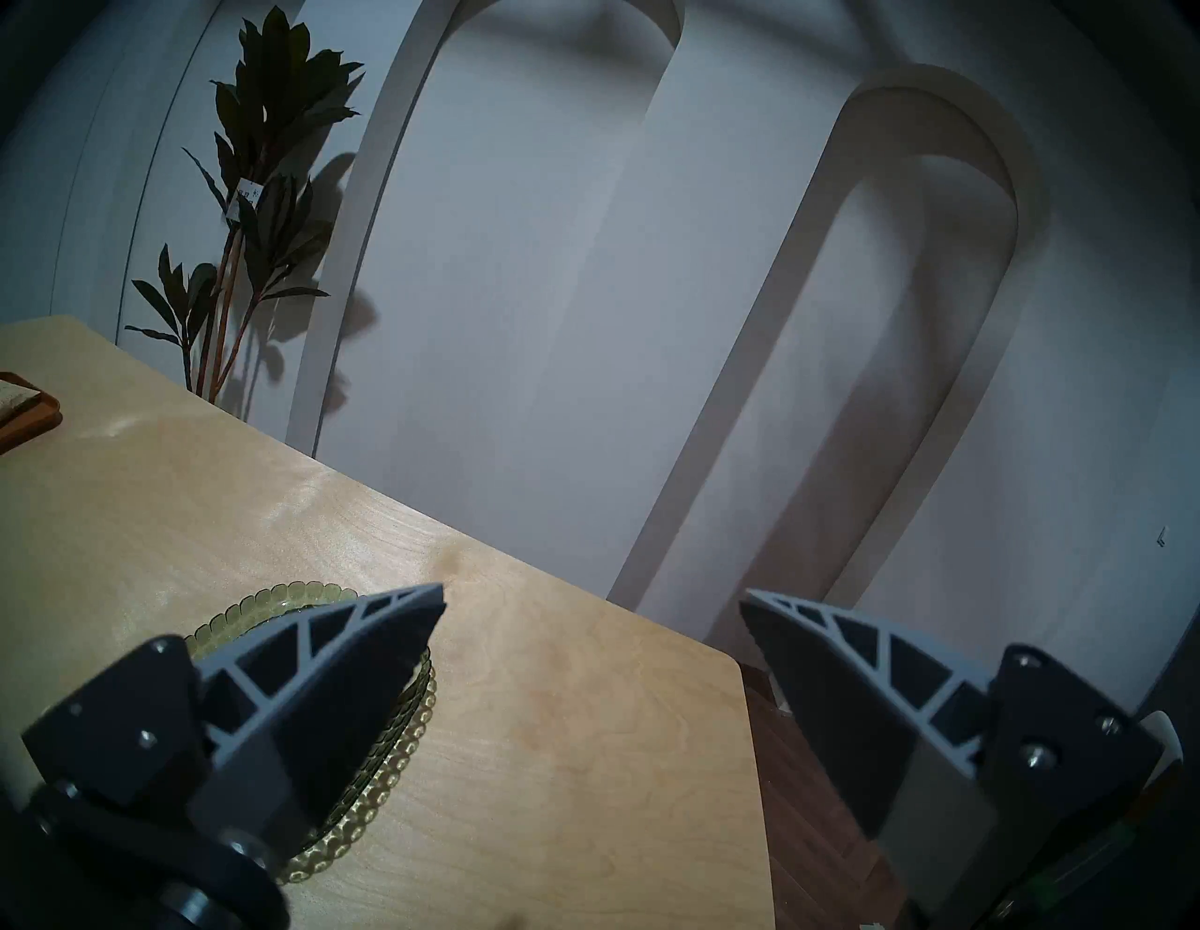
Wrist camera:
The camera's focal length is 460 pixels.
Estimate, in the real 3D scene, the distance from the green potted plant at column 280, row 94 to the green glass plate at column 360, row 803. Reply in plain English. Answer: The distance separating the green potted plant at column 280, row 94 and the green glass plate at column 360, row 803 is roughly 64.2 in.
